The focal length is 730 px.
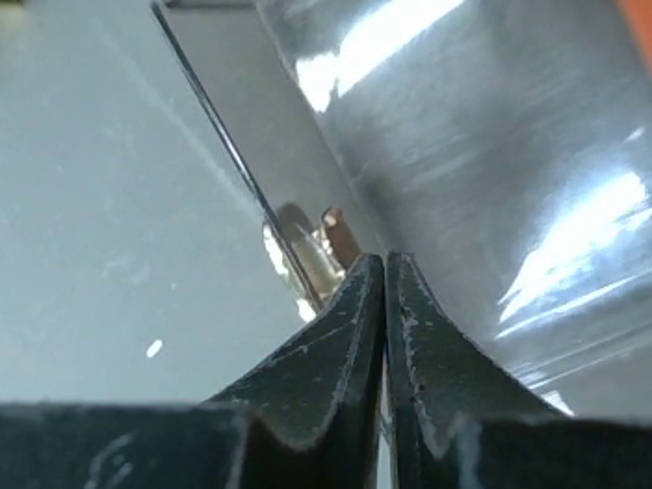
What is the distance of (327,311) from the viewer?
4.36 inches

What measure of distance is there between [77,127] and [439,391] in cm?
21.4

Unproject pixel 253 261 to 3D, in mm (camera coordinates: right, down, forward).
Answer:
(-25, 5, 262)

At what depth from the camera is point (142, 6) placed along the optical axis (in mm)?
243

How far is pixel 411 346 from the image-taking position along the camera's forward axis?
0.312ft

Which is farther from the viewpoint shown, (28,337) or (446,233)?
(28,337)

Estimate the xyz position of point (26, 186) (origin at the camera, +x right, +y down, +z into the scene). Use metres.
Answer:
(-0.107, -0.021, 0.273)

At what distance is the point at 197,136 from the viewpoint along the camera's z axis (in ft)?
0.83

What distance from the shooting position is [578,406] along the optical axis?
0.824 ft

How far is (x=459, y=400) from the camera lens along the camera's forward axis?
0.08 m

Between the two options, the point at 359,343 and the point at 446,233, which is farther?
the point at 446,233

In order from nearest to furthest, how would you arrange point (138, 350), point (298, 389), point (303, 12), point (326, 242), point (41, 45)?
point (298, 389), point (326, 242), point (303, 12), point (41, 45), point (138, 350)

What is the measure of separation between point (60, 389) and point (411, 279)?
21.4 cm

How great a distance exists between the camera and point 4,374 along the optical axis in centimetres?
30.0

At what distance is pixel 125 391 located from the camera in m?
0.29

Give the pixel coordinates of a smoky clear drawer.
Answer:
(459, 127)

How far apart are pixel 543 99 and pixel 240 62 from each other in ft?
0.31

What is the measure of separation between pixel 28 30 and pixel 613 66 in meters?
0.20
